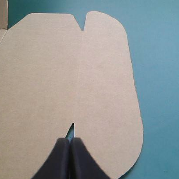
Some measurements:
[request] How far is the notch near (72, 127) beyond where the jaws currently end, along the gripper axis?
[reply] 0.169 m
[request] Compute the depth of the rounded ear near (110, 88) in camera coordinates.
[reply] 0.354 m
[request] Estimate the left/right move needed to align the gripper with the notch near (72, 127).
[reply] 0.008 m right
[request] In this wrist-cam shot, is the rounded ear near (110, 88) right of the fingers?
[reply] yep
